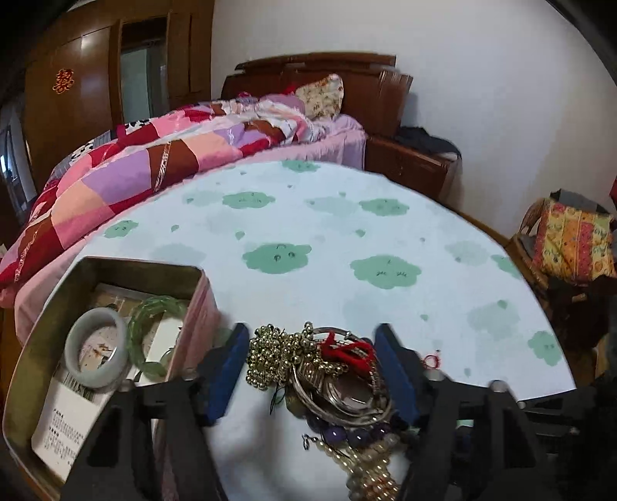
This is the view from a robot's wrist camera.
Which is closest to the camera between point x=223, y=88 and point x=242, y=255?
Point x=242, y=255.

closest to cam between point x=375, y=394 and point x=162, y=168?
Point x=375, y=394.

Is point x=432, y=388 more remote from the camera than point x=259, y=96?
No.

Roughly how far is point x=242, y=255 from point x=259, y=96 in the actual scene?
Approx. 85.8 inches.

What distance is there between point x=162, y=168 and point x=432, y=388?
Approx. 33.8 inches.

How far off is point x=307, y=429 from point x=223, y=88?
Approx. 119.0 inches.

